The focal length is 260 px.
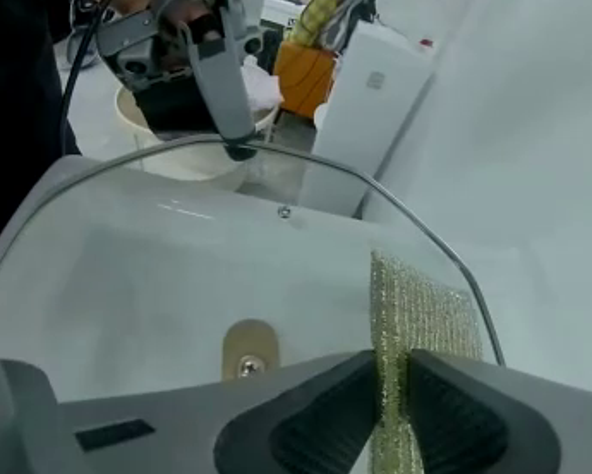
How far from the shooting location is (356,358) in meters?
0.10

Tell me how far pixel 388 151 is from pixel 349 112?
0.23m

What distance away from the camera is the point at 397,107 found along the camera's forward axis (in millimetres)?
796

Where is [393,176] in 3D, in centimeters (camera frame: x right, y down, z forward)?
(34.7, -22.6, 88.4)

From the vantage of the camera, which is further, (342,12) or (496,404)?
(342,12)

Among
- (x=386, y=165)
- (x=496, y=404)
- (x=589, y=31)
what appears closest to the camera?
(x=496, y=404)

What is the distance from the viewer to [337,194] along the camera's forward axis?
1.18 meters

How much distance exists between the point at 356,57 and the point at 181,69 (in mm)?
733

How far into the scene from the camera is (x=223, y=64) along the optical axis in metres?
0.16

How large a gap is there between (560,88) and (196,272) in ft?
1.67

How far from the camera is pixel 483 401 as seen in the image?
54mm

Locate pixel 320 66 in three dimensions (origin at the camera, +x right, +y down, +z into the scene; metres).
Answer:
(0.075, -0.941, 1.298)

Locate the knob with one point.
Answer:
[249,349]

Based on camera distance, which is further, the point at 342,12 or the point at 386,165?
the point at 342,12

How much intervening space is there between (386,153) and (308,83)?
0.77 m

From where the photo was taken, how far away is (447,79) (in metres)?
0.60

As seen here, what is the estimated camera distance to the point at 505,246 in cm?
30.2

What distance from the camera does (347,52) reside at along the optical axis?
0.73 m
